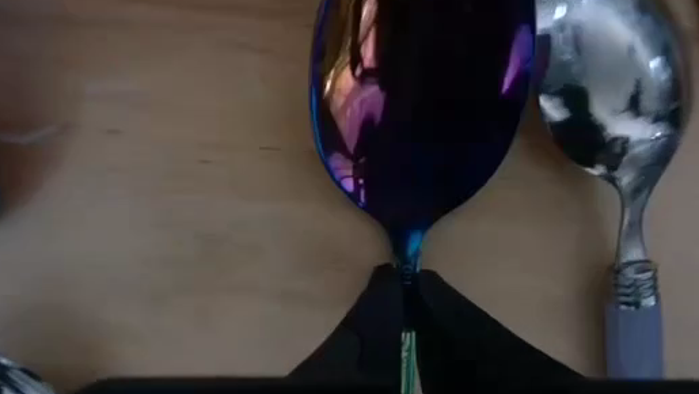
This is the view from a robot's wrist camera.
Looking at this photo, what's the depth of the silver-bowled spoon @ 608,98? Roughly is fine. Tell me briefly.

The silver-bowled spoon @ 608,98 has a depth from the camera of 9 cm.

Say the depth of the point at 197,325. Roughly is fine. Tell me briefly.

Seen from the camera, the point at 197,325 lies at a depth of 11 cm.

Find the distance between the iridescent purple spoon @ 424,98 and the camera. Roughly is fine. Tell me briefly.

Looking through the camera, the iridescent purple spoon @ 424,98 is about 9 cm away.

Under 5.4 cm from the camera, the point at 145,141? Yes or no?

No

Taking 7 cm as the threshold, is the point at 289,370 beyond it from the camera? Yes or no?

Yes

